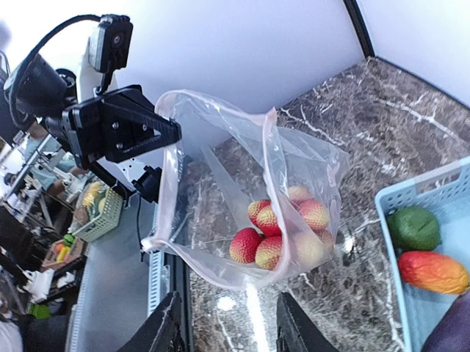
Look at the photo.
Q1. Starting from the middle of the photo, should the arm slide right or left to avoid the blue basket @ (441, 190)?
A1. left

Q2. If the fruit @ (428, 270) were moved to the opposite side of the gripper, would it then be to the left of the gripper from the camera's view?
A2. yes

